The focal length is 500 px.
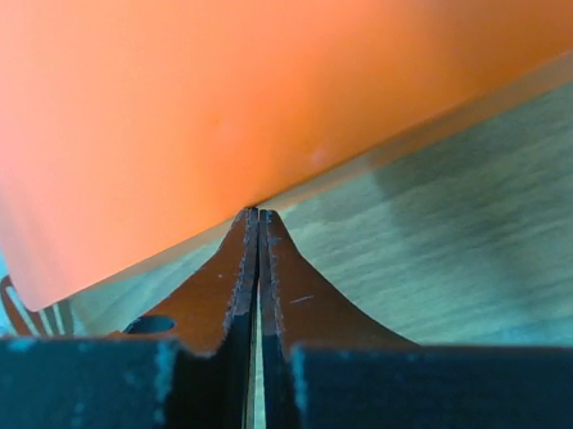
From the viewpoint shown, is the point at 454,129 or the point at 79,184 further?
the point at 79,184

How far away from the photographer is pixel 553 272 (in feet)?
0.50

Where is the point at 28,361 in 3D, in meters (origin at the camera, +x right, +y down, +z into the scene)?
(-0.018, 0.010, 0.033)

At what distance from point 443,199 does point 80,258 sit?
5.65 inches

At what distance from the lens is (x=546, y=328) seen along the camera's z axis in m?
0.16

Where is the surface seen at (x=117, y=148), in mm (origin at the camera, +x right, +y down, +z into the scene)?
(-61, -24, 178)

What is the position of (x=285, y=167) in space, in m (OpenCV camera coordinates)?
(0.000, -0.013, 0.143)

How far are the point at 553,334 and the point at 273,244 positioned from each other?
94mm

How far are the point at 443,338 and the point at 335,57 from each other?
0.10m

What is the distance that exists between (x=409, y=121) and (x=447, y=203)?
0.05 metres

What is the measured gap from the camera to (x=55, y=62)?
18.9cm

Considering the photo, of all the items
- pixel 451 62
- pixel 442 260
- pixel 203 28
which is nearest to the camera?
pixel 451 62

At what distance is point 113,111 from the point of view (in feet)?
0.57

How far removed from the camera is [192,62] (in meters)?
0.15

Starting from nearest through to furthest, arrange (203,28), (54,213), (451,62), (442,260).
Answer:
(451,62)
(203,28)
(442,260)
(54,213)

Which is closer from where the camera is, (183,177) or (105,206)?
(183,177)

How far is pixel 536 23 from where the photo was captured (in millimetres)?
110

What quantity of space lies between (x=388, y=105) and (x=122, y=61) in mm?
94

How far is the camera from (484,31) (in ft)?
0.37

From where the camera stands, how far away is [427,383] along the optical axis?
0.118 ft

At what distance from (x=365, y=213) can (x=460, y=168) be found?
39mm

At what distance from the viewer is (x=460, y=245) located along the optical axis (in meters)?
0.17
